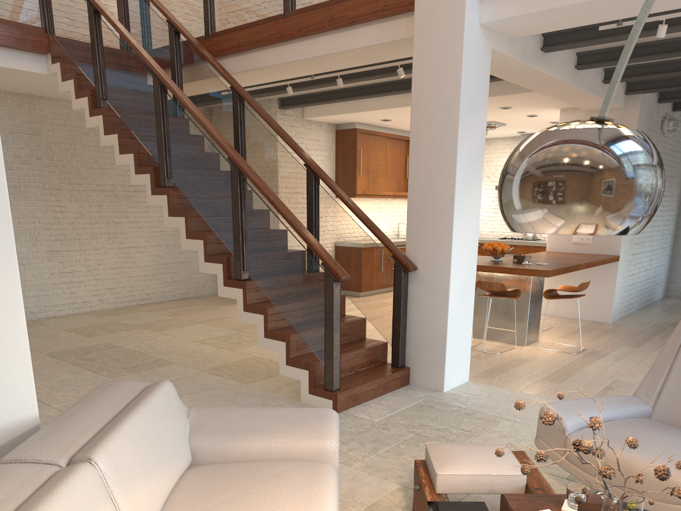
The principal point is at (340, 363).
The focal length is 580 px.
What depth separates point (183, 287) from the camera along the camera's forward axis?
9.66 m

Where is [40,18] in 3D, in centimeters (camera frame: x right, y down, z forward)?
(-313, -359, 604)

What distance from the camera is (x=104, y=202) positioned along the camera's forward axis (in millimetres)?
8366

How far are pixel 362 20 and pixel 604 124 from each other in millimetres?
4569

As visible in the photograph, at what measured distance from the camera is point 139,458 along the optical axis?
2.16 metres

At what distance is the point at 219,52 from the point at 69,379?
12.2ft

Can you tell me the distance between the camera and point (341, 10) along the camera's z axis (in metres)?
5.05

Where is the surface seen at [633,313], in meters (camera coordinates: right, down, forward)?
(4.42, -0.76, 8.75)

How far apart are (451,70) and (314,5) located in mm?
1757

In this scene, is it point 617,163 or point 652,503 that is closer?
point 617,163

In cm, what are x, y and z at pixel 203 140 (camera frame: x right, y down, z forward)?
(-115, -188, 488)

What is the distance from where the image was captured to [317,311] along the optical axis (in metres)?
4.43

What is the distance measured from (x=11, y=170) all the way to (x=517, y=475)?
296 inches

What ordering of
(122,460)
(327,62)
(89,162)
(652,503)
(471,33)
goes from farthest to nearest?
(89,162) → (327,62) → (471,33) → (122,460) → (652,503)

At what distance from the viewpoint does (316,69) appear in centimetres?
588

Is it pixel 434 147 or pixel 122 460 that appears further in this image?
pixel 434 147

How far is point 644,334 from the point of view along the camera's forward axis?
729 centimetres

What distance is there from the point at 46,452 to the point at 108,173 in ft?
24.5

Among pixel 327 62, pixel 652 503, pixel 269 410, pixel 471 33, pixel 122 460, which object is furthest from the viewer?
pixel 327 62

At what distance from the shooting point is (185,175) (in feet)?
16.8

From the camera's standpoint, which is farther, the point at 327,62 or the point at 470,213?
the point at 327,62

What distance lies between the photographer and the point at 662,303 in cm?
967

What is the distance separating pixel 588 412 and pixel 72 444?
99.4 inches
